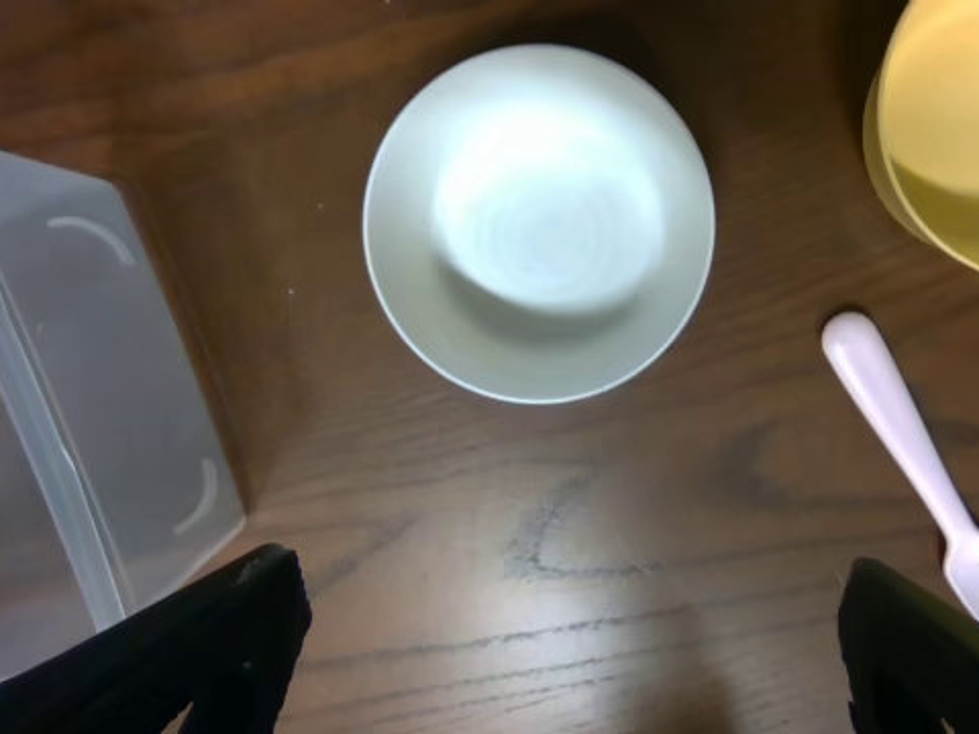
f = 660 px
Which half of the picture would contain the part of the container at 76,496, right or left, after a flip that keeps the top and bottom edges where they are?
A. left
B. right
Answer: B
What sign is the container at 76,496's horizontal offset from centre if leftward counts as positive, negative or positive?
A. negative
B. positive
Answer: B
